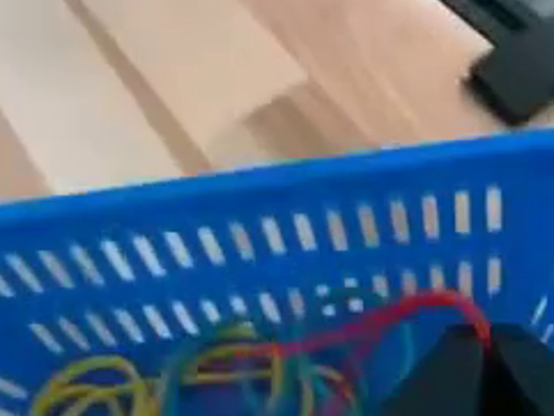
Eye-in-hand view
(1) the depth at the blue bin at [235, 247]?
Solution: 0.171 meters
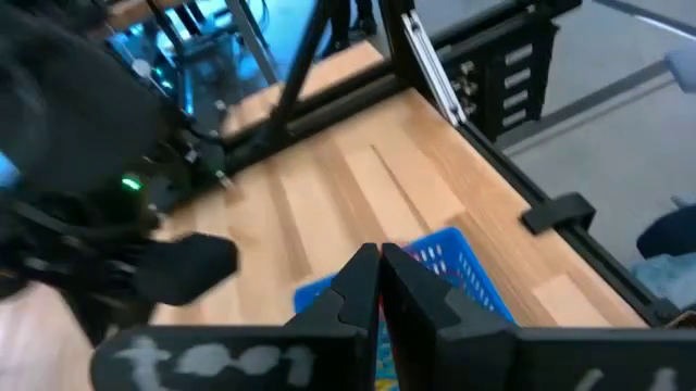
(2) the depth at pixel [616, 175]?
Solution: 1.245 meters
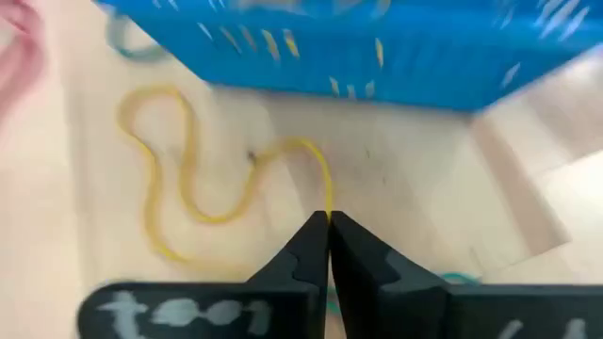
(3) the depth at pixel [389, 13]?
Solution: 0.079 meters
